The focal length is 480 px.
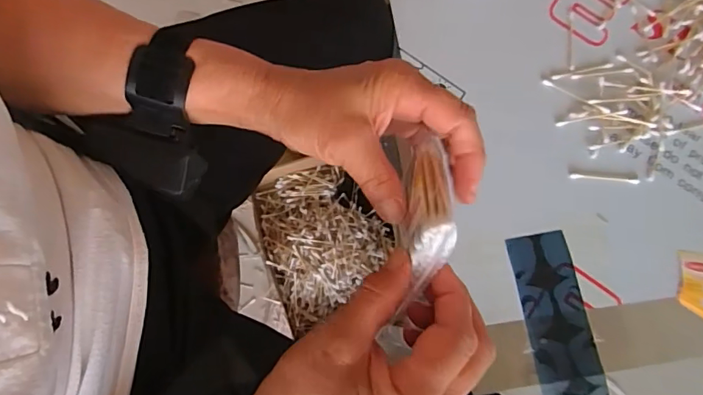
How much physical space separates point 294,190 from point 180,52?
2.068ft

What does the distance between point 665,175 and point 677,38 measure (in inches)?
6.30

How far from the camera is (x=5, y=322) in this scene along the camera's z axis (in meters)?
0.167

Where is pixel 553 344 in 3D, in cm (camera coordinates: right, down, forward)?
(18.2, 13.3, 46.0)

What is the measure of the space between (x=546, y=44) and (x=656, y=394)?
72.1 centimetres

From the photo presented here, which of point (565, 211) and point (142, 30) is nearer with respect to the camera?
point (142, 30)

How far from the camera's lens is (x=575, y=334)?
46.2 centimetres

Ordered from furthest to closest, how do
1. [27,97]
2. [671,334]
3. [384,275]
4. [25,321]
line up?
[671,334], [27,97], [384,275], [25,321]

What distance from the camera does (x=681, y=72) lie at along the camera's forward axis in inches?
21.20

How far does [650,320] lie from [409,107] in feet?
1.202

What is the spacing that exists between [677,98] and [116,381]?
0.580 metres

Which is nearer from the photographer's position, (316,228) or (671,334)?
(671,334)

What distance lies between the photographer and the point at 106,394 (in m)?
0.263

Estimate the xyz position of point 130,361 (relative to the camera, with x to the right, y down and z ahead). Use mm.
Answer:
(-133, 98, 281)

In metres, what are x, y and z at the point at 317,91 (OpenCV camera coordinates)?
(-0.020, -0.059, 0.262)

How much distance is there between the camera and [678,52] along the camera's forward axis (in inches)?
21.35

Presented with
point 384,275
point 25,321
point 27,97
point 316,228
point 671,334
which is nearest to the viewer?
point 25,321

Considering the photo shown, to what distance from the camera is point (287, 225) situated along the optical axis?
86.9 cm

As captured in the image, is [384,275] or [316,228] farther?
[316,228]

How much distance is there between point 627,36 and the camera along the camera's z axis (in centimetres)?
54.4

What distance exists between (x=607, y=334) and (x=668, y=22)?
1.147ft

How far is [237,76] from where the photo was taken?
26.7 cm

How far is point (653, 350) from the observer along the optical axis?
1.548 feet
